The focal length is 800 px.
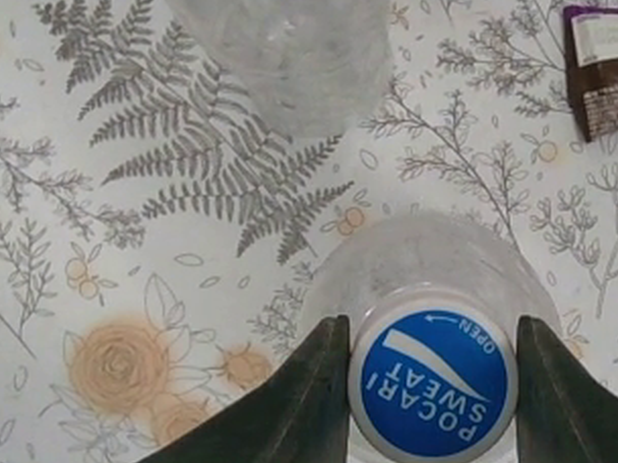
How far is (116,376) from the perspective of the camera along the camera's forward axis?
374mm

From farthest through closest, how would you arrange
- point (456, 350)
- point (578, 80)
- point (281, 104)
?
point (578, 80) > point (281, 104) > point (456, 350)

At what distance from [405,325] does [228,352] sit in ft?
0.784

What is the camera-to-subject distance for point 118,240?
37.3cm

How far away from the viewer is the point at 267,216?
14.45 inches

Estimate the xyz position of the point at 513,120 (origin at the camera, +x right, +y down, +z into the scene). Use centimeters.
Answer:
(9.3, -5.1, 35.7)

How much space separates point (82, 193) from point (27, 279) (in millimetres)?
45

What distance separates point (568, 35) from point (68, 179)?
233mm

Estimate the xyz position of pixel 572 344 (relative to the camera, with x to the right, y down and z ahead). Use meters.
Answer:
(0.122, 0.052, 0.357)

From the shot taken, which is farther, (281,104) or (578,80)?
(578,80)

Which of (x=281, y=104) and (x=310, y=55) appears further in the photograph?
(x=281, y=104)

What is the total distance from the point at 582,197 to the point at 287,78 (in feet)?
0.610

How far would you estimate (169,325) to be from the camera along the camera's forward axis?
0.372 metres

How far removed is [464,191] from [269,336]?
0.360ft

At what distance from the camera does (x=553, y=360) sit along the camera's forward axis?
123 millimetres

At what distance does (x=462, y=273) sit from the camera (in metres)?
0.164

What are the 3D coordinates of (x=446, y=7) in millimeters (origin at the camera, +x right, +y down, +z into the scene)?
(62, -102, 358)

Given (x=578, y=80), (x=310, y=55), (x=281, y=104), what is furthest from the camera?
(x=578, y=80)

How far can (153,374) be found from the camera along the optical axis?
14.67 inches

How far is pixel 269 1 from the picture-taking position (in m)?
0.188

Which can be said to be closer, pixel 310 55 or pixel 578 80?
pixel 310 55

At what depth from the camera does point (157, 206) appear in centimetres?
37.1

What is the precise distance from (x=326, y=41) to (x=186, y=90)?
0.559 feet
